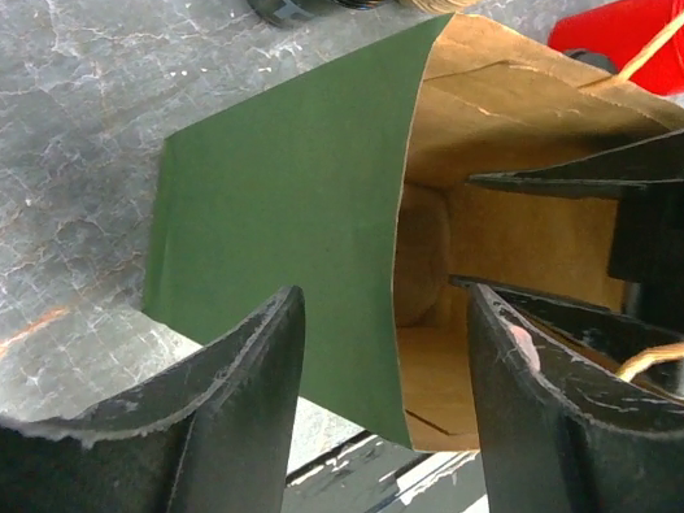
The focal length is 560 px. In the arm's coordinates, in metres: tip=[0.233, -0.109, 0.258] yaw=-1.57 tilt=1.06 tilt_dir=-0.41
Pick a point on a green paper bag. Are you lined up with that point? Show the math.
Green paper bag: at (314, 192)
Where the gripper would land if lowered straight down: (377, 293)
Offset right in the picture ≈ -0.001 m
Offset up in the picture ≈ 0.029 m
Picture right, in the arm's axes = (cos(yaw), sin(yaw)) = (cos(-1.57), sin(-1.57)) = (0.001, -1.000)
Picture up, in the arm's axes = (-sin(yaw), cos(yaw)) = (1.000, 0.001)
Move = offset right × picture right + offset up × picture up = -0.001 × (0.001, -1.000) + 0.029 × (1.000, 0.001) = (0.029, 0.001) m
Goal = tip + move = (0.233, -0.109) + (0.029, 0.001) = (0.262, -0.108) m
Length of the move = √(0.029² + 0.001²) = 0.029 m
Lined up (within 0.02 m)? 0.029 ≥ 0.02, so no
